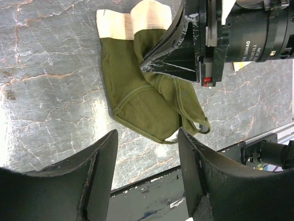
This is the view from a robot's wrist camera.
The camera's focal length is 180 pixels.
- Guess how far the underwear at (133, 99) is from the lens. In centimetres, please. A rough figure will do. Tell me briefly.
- About 29 cm from the camera.
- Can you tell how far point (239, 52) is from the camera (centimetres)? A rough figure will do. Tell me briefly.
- It's about 16 cm away.
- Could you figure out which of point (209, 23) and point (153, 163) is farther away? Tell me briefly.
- point (153, 163)
